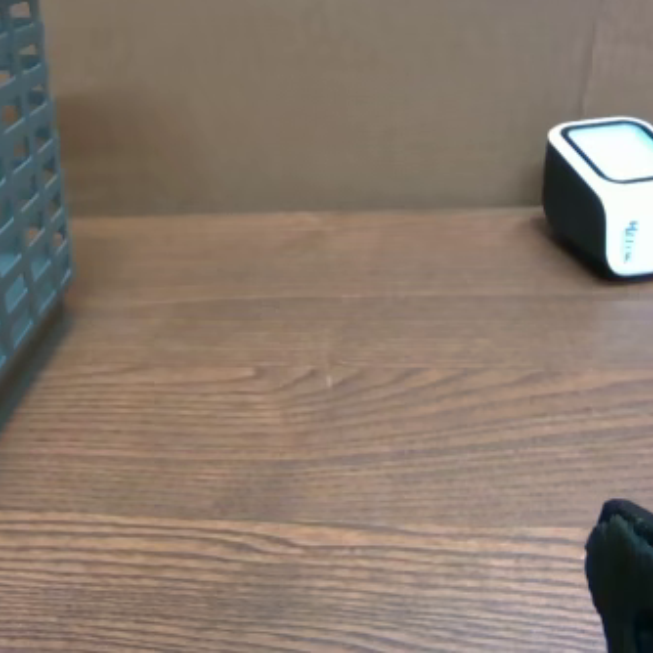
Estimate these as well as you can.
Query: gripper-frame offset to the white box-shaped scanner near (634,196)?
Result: 24.4 cm right, 5.5 cm down and 35.5 cm forward
